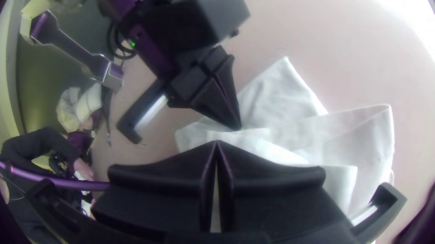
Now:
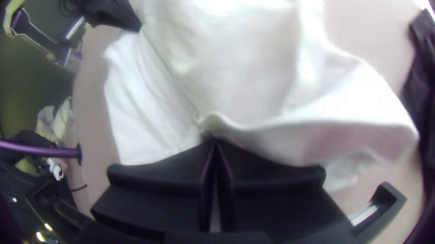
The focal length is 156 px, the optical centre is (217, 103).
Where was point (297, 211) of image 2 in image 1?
on the gripper
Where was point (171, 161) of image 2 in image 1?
on the gripper
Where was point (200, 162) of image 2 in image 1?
on the gripper
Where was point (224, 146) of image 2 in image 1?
on the gripper
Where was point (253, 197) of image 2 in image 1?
on the gripper
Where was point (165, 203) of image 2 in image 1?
on the gripper
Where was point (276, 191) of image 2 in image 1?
on the gripper
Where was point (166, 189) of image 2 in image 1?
on the gripper
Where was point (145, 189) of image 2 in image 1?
on the gripper
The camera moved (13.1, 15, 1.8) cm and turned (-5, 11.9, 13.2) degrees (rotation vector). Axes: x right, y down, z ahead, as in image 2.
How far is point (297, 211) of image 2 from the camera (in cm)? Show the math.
In image 1: it moves with the camera, so can't triangulate
Depth ~ 3.1 cm
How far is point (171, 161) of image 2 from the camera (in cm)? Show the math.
In image 1: it moves with the camera, so can't triangulate
Depth ~ 6.2 cm
